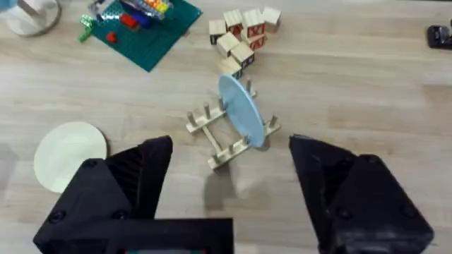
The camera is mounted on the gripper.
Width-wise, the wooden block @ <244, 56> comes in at 0.031 m.
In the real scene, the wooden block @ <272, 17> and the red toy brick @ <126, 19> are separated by 0.262 m, point to point.
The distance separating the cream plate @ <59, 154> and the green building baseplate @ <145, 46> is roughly 0.233 m.
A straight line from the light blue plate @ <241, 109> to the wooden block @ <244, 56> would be 0.117 m long.
